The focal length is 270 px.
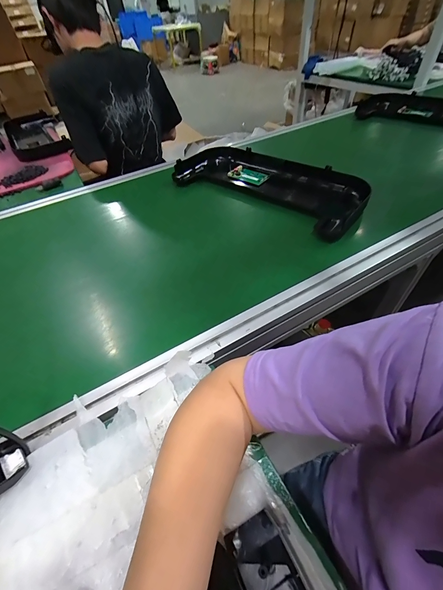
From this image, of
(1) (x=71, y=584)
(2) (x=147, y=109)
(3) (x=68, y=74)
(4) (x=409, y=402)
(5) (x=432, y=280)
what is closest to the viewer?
(4) (x=409, y=402)

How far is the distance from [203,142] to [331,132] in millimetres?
898

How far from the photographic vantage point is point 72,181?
0.82 metres

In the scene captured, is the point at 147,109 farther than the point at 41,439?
Yes

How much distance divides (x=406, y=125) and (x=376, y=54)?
0.91 metres

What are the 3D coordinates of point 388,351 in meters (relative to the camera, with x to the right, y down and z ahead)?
(0.116, 0.039, 0.188)

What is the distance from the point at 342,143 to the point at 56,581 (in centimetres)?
128.5

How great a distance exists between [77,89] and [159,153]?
340mm

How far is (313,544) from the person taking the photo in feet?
0.83

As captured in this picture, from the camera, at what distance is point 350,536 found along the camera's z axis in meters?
0.34

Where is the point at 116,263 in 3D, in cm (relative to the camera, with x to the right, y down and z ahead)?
(-27.8, -8.3, 71.4)

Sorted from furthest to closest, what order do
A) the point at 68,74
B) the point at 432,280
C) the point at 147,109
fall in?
the point at 432,280, the point at 147,109, the point at 68,74

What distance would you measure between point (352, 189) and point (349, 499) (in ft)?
1.94

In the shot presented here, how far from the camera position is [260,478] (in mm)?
290

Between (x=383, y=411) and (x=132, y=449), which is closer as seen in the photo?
(x=383, y=411)

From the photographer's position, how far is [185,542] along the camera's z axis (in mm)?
156

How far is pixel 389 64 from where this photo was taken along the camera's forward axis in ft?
4.12

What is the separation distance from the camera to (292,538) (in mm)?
256

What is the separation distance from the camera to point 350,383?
19.8cm

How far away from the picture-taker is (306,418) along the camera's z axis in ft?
0.73

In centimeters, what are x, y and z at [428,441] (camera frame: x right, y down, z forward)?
(12.9, 9.1, 16.8)

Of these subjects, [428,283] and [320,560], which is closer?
[320,560]

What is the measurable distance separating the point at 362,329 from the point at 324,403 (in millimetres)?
66
